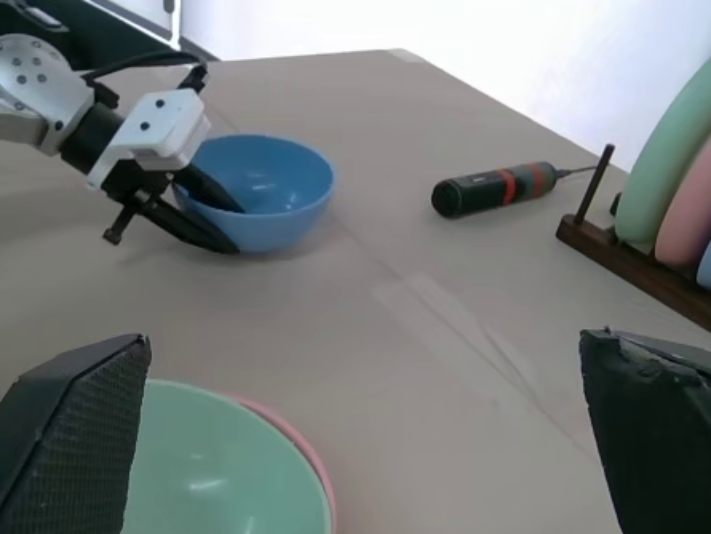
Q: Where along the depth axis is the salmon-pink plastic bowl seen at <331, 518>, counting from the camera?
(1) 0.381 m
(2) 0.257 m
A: 2
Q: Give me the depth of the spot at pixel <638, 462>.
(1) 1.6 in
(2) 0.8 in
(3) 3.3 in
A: 3
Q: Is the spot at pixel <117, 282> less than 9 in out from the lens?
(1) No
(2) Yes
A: 1
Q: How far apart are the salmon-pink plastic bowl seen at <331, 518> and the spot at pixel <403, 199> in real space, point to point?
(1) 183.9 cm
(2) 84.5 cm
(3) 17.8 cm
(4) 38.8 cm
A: 4
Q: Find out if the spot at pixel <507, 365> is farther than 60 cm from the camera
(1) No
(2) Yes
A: 1
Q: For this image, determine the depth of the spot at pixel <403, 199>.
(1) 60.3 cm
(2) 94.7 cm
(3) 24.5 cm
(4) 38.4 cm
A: 1
